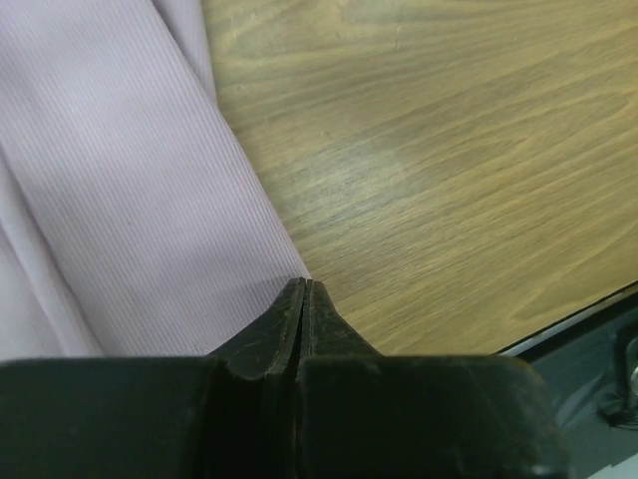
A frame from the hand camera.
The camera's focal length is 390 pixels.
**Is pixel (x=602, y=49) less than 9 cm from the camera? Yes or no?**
no

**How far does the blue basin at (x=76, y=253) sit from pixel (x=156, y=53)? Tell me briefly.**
I can't answer that: there isn't a blue basin in the photo.

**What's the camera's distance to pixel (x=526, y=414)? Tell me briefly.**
About 3.1 cm.

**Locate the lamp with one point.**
This photo doesn't show any lamp.

